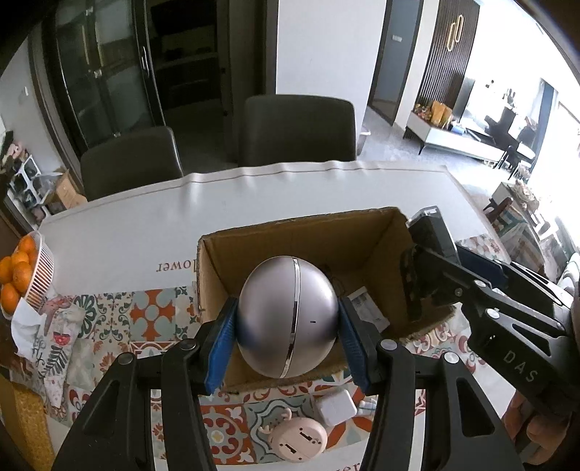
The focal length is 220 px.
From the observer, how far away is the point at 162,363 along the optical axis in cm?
6.2

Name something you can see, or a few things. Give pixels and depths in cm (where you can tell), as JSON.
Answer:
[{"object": "open cardboard box", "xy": [290, 225], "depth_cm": 22.9}, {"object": "white charger block", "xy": [335, 408], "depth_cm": 22.5}, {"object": "pink round toy", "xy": [299, 438]}, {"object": "patterned cloth", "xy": [152, 315], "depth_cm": 30.8}]

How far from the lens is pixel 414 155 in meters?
2.039

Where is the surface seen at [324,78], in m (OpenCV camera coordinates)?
(0.212, -0.975, 1.012)

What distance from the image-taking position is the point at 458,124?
176.8cm

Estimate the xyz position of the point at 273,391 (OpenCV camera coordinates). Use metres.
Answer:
(-0.019, 0.200, 0.260)

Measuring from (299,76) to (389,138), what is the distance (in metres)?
1.704

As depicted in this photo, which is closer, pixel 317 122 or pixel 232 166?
pixel 317 122

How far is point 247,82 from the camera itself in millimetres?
1101

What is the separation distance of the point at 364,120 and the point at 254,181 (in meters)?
2.683

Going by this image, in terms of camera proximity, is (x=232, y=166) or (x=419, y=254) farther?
(x=232, y=166)

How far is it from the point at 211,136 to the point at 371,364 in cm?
234.9

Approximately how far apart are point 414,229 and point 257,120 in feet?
1.998

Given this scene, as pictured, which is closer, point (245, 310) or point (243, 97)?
point (245, 310)

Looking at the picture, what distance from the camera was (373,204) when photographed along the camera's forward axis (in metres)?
0.468

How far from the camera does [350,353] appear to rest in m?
0.086

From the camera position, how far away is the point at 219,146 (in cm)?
182.3

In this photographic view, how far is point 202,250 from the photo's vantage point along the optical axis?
0.207 metres
